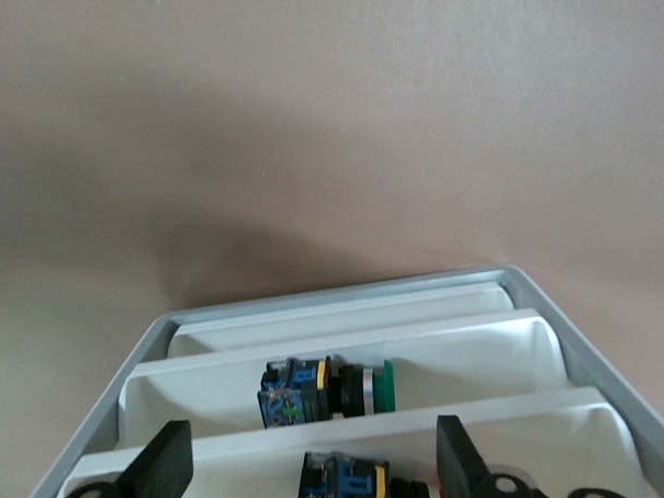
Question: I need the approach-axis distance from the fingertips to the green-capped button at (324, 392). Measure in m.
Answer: 0.073

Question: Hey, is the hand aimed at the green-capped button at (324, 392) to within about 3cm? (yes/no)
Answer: yes

